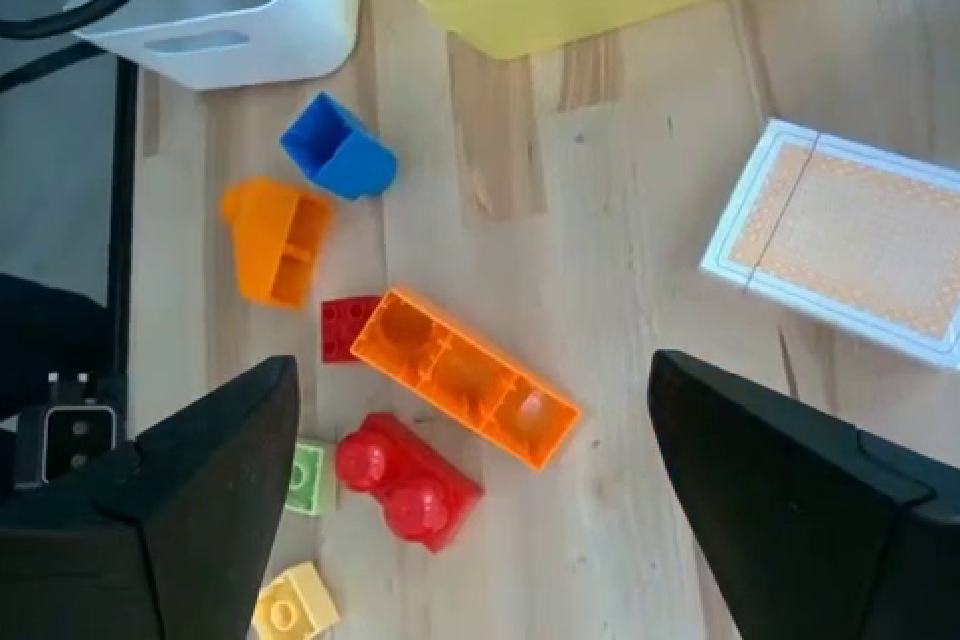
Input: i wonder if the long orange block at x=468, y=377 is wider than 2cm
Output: Yes.
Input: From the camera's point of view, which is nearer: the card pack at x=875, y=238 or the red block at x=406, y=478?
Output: card pack
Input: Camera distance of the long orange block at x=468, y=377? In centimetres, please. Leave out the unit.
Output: 27.6
